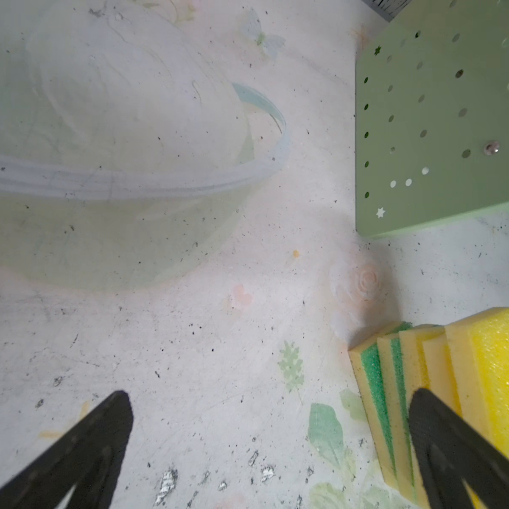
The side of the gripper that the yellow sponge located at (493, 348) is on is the right.
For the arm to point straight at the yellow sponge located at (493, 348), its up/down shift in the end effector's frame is 4.0 centimetres down.
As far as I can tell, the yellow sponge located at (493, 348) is 17.1 centimetres from the camera.
